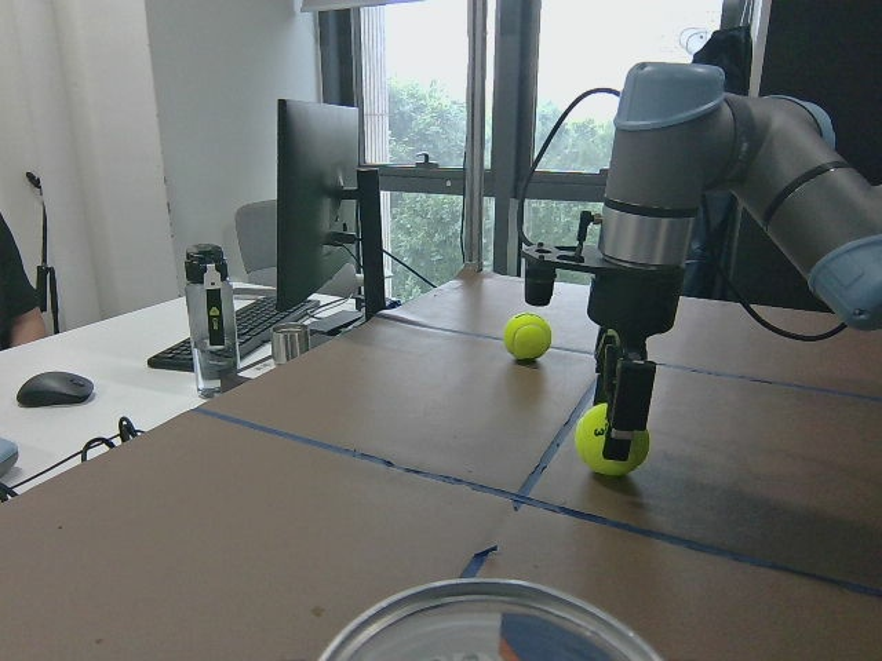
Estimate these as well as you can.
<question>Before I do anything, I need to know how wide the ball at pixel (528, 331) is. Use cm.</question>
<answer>6.4</answer>
